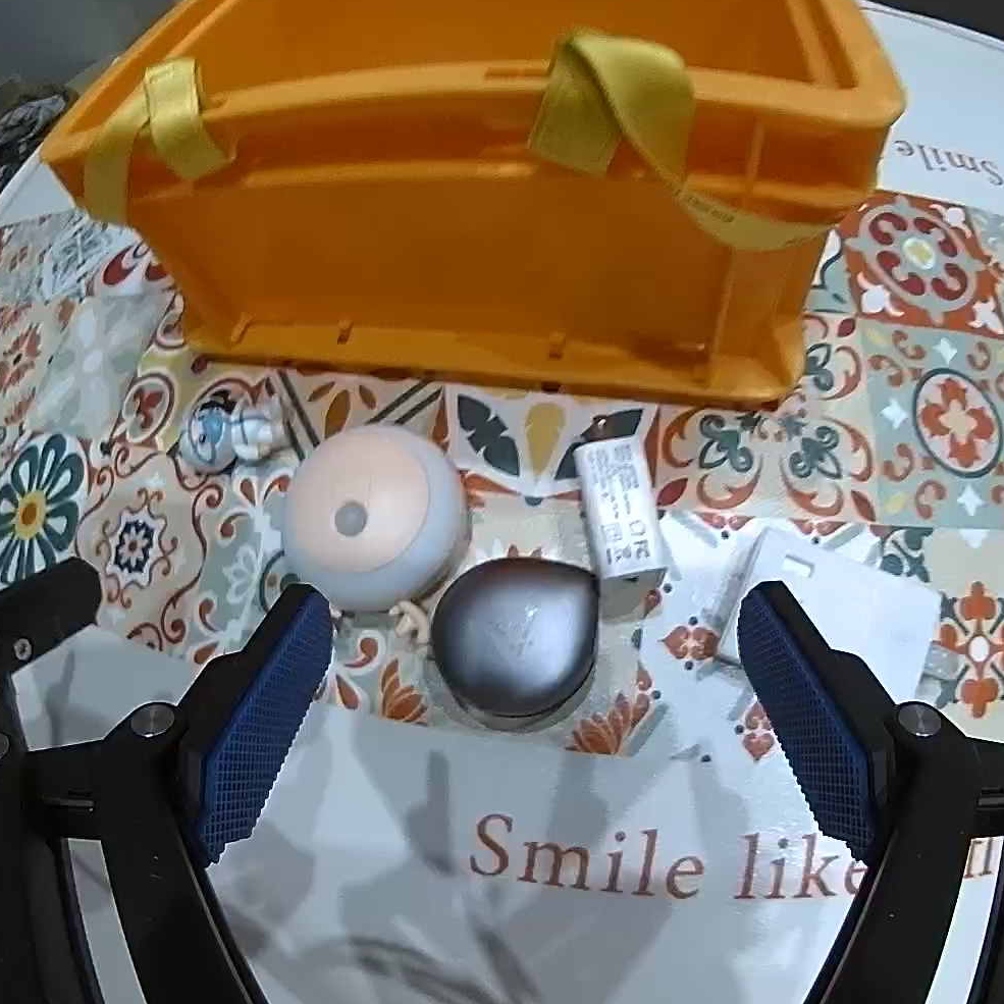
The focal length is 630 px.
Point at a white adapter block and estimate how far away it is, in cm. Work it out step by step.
Location: (623, 511)
Endpoints: (586, 522), (655, 508)
Size in pixels = √((655 - 586)² + (522 - 508)²) = 70 px
Actual size ≈ 2.2 cm
Distance = focal length · actual size / size in pixels = 630 · 2.2 / 70 = 19.8 cm
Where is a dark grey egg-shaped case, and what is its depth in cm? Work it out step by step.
Location: (516, 643)
Endpoints: (430, 635), (596, 651)
Size in pixels = √((596 - 430)² + (651 - 635)²) = 167 px
Actual size ≈ 5.4 cm
Distance = focal length · actual size / size in pixels = 630 · 5.4 / 167 = 20.4 cm
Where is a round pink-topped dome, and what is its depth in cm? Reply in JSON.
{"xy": [373, 516], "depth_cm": 20.9}
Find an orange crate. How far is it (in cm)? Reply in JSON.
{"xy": [485, 235], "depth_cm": 19.8}
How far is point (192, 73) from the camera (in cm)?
14.5
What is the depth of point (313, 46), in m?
0.297
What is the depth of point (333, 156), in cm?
16.6
